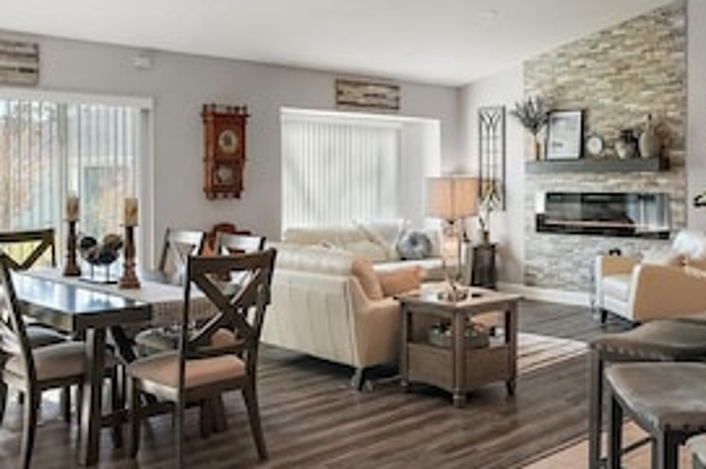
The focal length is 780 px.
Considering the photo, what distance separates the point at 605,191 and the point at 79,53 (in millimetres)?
5322

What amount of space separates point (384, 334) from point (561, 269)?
394 cm

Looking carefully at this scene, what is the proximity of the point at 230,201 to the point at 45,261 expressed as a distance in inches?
73.5

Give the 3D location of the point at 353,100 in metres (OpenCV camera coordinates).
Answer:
(0.01, -1.48, 8.48)

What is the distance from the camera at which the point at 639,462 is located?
3.89m

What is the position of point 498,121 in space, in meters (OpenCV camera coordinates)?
(1.77, -1.38, 9.30)

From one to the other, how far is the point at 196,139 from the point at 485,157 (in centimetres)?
389

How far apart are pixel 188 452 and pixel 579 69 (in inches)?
240

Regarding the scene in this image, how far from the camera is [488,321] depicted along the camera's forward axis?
723 cm

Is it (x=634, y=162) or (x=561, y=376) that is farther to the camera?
(x=634, y=162)

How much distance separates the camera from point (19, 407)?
4.90m

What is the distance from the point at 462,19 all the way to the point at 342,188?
8.49ft

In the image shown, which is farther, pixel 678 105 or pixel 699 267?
pixel 678 105

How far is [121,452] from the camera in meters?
4.01

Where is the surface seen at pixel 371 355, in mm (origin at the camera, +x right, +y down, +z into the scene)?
(126, 787, 5190)

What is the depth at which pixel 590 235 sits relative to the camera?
324 inches

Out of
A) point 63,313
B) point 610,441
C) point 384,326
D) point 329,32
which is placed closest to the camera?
point 610,441

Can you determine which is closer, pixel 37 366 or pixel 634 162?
pixel 37 366

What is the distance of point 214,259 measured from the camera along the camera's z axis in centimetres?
363

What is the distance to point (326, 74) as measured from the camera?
27.0ft

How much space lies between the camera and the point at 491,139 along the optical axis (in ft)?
30.9

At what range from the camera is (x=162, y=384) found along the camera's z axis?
372 centimetres

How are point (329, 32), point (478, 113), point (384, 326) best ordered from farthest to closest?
1. point (478, 113)
2. point (329, 32)
3. point (384, 326)
